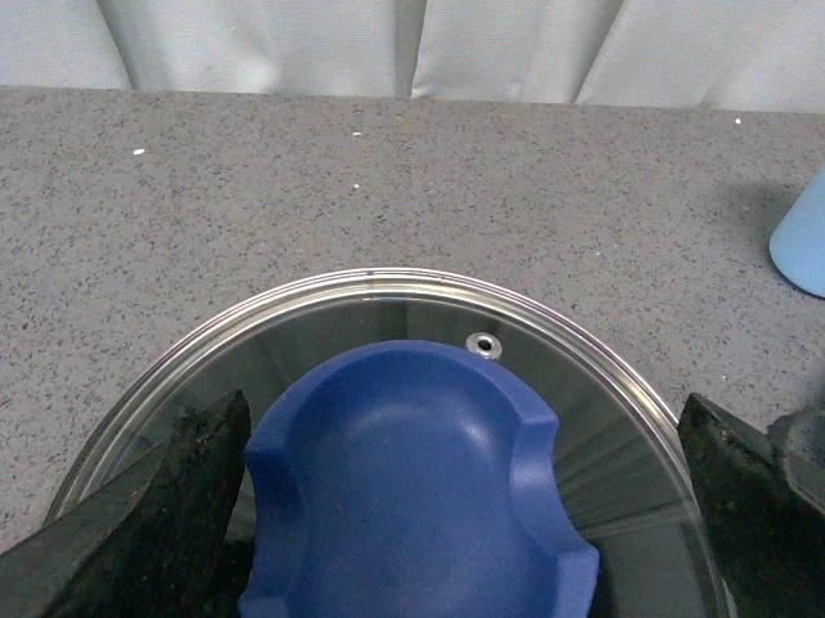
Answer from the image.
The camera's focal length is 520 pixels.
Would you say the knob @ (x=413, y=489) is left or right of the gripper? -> left
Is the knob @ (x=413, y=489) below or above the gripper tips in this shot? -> below
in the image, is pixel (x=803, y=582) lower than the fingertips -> yes
